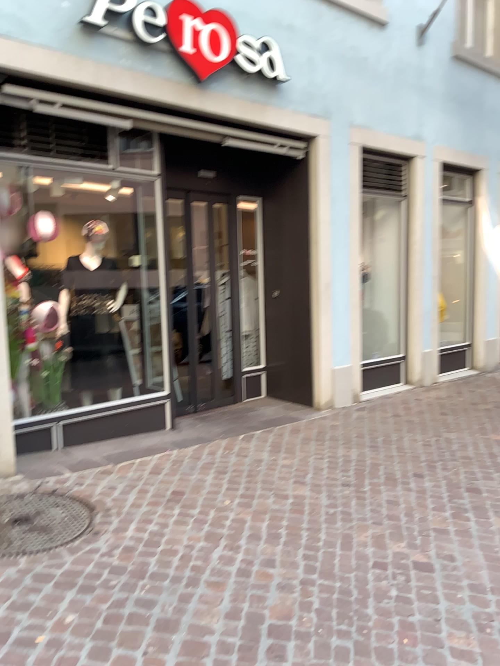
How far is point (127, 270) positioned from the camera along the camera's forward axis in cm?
490

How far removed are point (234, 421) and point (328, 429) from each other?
2.75ft

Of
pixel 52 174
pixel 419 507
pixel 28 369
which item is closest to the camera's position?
pixel 419 507

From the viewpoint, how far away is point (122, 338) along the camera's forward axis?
4750 millimetres

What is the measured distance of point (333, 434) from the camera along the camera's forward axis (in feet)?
15.1

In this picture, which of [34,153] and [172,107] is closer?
[34,153]

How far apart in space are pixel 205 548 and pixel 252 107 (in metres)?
3.53

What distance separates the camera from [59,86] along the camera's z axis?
3590 mm

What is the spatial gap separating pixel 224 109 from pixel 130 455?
2781mm

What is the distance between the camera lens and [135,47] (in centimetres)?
390

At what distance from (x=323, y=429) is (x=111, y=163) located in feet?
9.14

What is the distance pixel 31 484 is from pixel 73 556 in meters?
0.95

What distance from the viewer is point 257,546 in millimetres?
2727

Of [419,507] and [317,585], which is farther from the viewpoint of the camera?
[419,507]

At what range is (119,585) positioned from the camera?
7.68 ft

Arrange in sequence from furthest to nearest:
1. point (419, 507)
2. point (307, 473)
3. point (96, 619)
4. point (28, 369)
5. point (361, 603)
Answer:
point (28, 369) → point (307, 473) → point (419, 507) → point (361, 603) → point (96, 619)

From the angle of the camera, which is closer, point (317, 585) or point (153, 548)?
point (317, 585)

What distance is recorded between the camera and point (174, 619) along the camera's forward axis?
215 cm

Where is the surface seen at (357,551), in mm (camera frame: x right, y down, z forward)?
(521, 1087, 2730)

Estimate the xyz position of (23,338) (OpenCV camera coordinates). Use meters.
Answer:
(-1.81, 0.06, 4.40)

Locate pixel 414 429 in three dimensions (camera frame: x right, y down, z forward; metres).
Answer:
(1.41, 0.85, 4.80)

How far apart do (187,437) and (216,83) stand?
9.23ft

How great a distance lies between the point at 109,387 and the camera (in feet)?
15.2
